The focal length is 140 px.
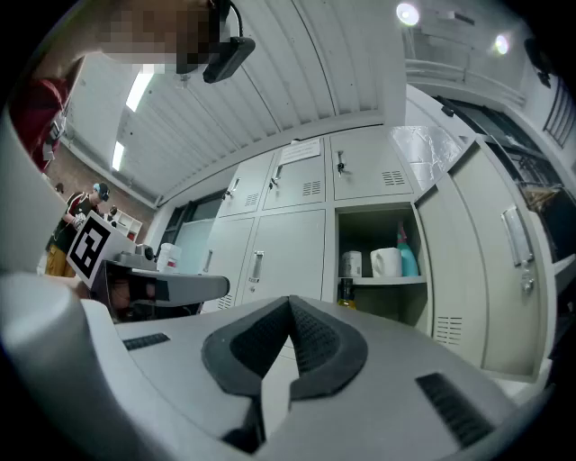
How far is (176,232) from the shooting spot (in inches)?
121.36

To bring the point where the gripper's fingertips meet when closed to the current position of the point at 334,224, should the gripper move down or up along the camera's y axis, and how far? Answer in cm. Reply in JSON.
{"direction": "up", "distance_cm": 6.6}

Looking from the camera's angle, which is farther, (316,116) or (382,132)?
(316,116)

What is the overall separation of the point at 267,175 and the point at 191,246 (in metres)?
2.860

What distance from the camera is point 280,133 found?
1725 mm

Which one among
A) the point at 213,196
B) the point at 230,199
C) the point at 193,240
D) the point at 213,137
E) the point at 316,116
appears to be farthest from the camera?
the point at 213,196

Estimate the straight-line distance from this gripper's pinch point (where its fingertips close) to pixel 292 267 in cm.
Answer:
30.3

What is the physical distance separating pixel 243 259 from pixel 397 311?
710mm

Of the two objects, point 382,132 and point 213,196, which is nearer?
point 382,132

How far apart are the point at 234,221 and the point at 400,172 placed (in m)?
0.716

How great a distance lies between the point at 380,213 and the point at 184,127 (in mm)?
2873

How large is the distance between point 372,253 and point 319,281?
0.651 ft

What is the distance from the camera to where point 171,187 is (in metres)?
3.252

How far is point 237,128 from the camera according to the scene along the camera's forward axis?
5.575 ft

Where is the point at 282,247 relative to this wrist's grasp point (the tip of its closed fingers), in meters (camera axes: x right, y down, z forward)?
(-0.017, 0.008, 0.343)

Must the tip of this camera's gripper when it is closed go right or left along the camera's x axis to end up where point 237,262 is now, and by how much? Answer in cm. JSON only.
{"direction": "left", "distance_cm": 19.8}

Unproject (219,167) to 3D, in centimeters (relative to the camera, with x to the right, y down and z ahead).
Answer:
(-131.3, -116.1, 225.1)

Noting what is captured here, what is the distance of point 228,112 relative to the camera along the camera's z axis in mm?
1461

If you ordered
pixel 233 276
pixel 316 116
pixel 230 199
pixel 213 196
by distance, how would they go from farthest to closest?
pixel 213 196 → pixel 316 116 → pixel 230 199 → pixel 233 276

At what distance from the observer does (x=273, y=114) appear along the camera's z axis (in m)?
1.476

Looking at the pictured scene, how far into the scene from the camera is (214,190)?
2.865m

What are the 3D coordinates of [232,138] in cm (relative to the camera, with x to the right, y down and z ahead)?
(-91.7, -147.1, 186.7)

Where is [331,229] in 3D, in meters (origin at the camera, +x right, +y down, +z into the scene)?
(0.129, 0.001, 0.403)

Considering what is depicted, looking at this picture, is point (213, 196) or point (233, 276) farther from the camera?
point (213, 196)

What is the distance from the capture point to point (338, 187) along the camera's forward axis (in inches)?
18.04

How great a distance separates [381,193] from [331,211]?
0.174m

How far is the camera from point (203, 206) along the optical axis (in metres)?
3.170
